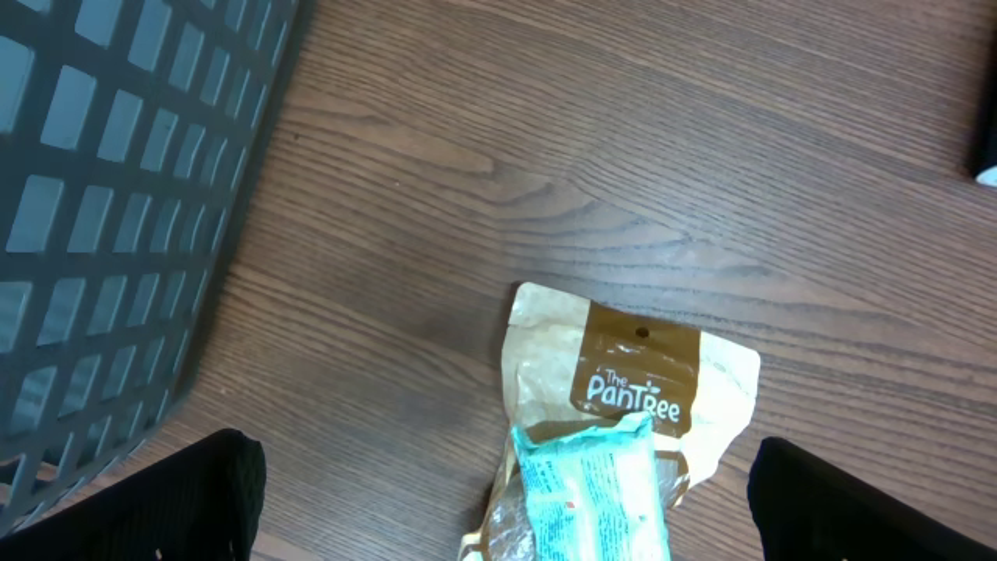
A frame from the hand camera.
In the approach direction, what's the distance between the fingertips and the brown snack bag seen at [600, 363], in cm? 16.6 cm.
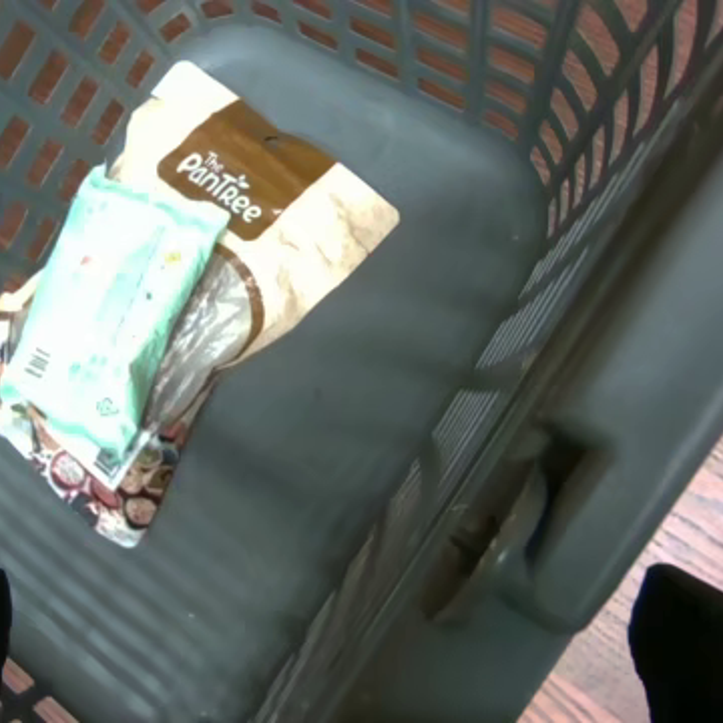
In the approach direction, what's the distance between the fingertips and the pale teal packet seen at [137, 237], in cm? 22.3 cm.
